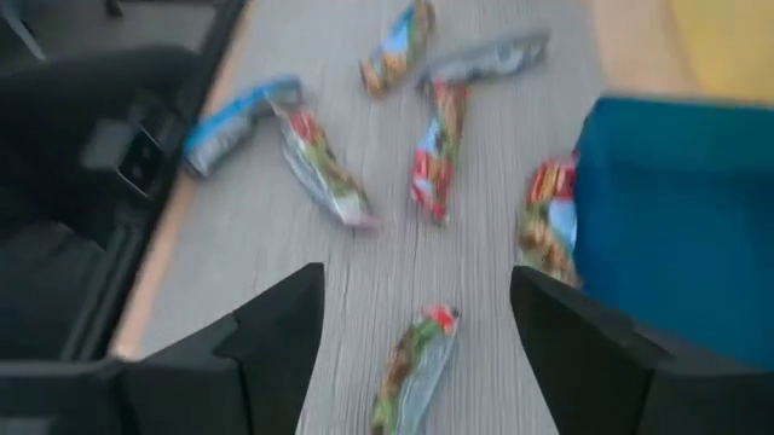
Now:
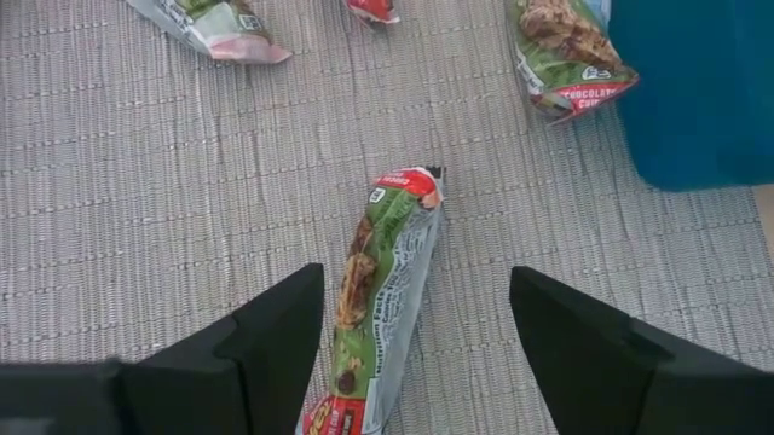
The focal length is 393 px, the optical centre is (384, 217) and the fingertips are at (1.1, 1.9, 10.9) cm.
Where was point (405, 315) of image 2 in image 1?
[420, 401]
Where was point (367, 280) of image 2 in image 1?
[402, 370]
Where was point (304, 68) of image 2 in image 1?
[388, 237]
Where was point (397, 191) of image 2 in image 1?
[429, 319]
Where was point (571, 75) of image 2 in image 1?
[547, 272]
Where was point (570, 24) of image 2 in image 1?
[547, 246]
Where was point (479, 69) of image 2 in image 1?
[493, 257]
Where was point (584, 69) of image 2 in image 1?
[554, 272]
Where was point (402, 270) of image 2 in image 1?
[423, 370]
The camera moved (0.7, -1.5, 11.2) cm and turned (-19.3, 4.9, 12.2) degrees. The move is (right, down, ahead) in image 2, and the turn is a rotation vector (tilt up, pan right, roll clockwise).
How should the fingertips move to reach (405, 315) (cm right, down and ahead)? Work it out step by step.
Same point in image 1: (420, 401)
Lens distortion: small
Without the rotation = (420, 401) rotated by (19.3, -4.9, -12.2) degrees = (406, 250)
Parallax in y = 250 - 315 = -65 px
Pixels from centre = 250 - 217 = 33 px
Depth = (focal length * move down - pixels from centre * move ahead) / parallax = (393 * (-1.5) - 33 * 11.2) / (-65) = (-589.5 - 369.6) / (-65) = -959.1 / (-65) = 14.8 cm
Right of the camera = (x - centre x) * depth / focal length = (405 - 384) * 14.8 / 393 = 0.8 cm
Down from the camera = (y - centre y) * depth / focal length = (315 - 217) * 14.8 / 393 = 3.7 cm
From the fingertips = (right, down, depth) - fingertips = (0.8, 3.7, 14.8) - (1.1, 1.9, 10.9) = (-0.3, 1.8, 3.9) cm
Would the fingertips close on that exact spot? no
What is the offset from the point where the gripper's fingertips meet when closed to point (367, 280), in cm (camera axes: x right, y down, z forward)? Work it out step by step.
Same point in image 1: (402, 370)
Lens distortion: small
Without the rotation = (402, 370) rotated by (19.3, -4.9, -12.2) degrees = (384, 228)
Parallax in y = 228 - 280 = -52 px
Pixels from centre = 228 - 217 = 11 px
Depth = (focal length * move down - pixels from centre * move ahead) / parallax = (393 * (-1.5) - 11 * 11.2) / (-52) = (-589.5 - 123.2) / (-52) = -712.7 / (-52) = 13.7 cm
Right of the camera = (x - centre x) * depth / focal length = (367 - 384) * 13.7 / 393 = -0.6 cm
Down from the camera = (y - centre y) * depth / focal length = (280 - 217) * 13.7 / 393 = 2.2 cm
From the fingertips = (right, down, depth) - fingertips = (-0.6, 2.2, 13.7) - (1.1, 1.9, 10.9) = (-1.7, 0.3, 2.8) cm
Would the fingertips close on that exact spot? no
